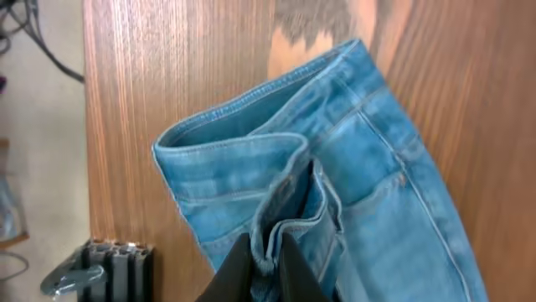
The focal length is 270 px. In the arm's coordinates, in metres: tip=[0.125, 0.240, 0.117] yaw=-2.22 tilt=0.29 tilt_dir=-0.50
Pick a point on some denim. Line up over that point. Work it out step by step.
Denim: at (286, 142)
Where the gripper would land: (274, 167)
Error right in the image ≈ 0.008 m
Error up in the image ≈ 0.025 m
Image right, in the arm's axes = (cos(yaw), sin(yaw)) = (cos(-2.22), sin(-2.22)) = (-0.605, -0.797)
Image up, in the arm's axes = (-sin(yaw), cos(yaw)) = (0.797, -0.605)
Move = error right × image right + error up × image up = 0.008 × (-0.605, -0.797) + 0.025 × (0.797, -0.605) = (0.015, -0.022) m
New position = tip + move = (0.125, 0.240) + (0.015, -0.022) = (0.140, 0.218) m
Length of the move = √(0.015² + (-0.022)²) = 0.027 m
Lined up already (within 0.02 m)? 0.027 ≥ 0.02, so no
